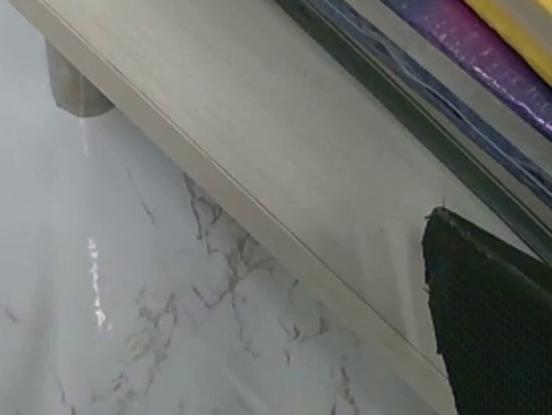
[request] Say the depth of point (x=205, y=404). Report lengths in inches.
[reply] Roughly 8.5 in from the viewpoint.
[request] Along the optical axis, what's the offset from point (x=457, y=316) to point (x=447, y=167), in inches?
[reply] 1.7 in more distance.
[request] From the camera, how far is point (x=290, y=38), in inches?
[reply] Roughly 7.6 in from the viewpoint.
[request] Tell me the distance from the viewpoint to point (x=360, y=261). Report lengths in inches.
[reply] Approximately 6.7 in.
